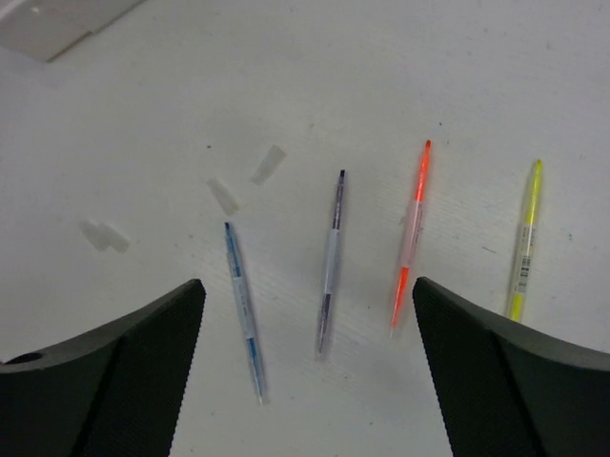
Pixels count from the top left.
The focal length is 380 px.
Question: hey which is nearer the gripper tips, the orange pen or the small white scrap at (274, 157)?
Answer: the orange pen

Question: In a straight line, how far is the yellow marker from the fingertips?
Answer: approximately 173 millimetres

